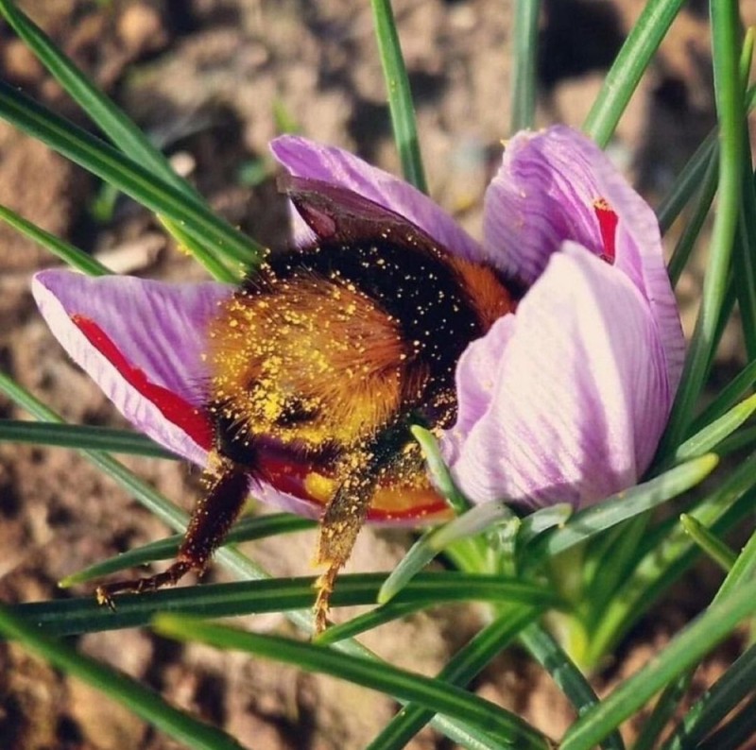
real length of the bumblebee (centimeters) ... 2.6
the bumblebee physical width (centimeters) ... 1.4
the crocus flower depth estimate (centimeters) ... 9.0
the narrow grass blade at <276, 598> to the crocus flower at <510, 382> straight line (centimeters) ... 1.9
